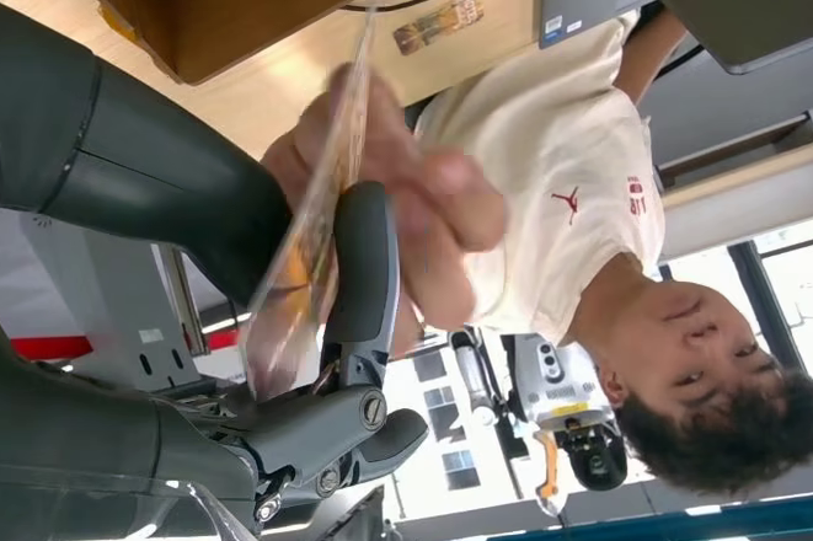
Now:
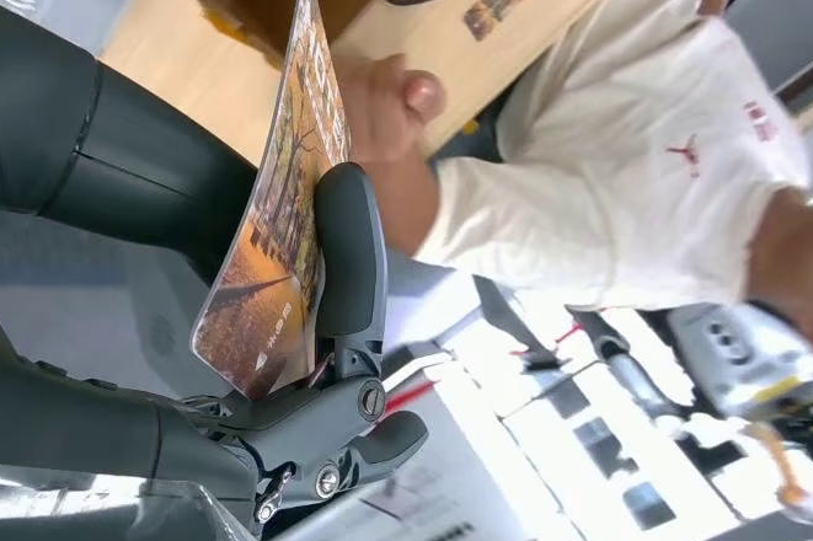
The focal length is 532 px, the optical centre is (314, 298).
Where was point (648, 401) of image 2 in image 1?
[476, 392]
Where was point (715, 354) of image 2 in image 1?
[538, 368]
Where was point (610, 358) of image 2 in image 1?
[458, 348]
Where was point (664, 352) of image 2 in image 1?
[501, 355]
